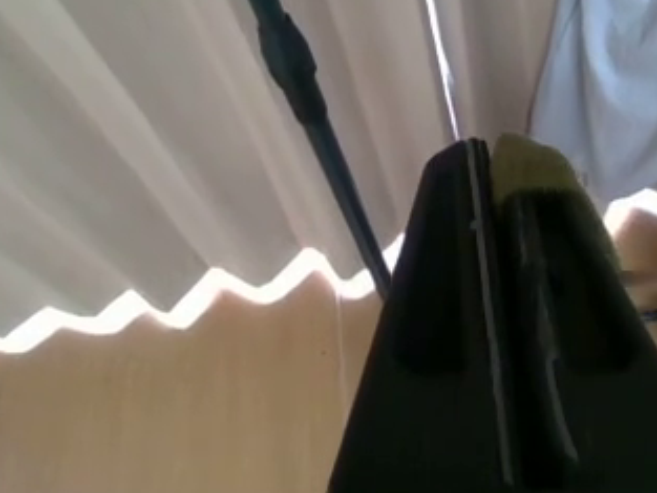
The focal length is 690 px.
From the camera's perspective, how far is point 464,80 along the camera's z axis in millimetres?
846

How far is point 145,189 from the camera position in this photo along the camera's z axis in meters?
1.009

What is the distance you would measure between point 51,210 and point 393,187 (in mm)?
487

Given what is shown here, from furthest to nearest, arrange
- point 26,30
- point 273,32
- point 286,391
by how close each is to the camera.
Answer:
point 286,391, point 26,30, point 273,32

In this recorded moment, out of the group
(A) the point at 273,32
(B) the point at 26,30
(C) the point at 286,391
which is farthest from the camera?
(C) the point at 286,391

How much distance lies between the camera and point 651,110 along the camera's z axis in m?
0.645

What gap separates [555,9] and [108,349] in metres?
1.029

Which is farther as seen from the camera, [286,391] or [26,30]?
[286,391]

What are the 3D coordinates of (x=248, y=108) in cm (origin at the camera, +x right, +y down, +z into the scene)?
(-9.6, -17.3, 86.4)

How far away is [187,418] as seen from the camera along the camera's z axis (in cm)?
127.1

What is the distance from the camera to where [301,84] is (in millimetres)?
507

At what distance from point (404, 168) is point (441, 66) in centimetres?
21.6

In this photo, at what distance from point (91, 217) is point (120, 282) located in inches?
8.15

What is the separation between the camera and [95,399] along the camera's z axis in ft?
4.414

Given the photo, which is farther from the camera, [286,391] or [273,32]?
[286,391]

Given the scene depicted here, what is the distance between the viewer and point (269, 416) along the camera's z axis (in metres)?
1.226

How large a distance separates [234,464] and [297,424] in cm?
12.0

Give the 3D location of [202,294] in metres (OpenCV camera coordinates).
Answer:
(-0.228, 0.087, 1.339)

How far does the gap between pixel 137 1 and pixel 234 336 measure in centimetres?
73.3

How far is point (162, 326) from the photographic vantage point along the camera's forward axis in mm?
1374

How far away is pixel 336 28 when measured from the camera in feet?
2.469

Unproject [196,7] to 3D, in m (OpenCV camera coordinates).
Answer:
(-0.134, -0.248, 0.719)

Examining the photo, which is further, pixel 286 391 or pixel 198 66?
pixel 286 391
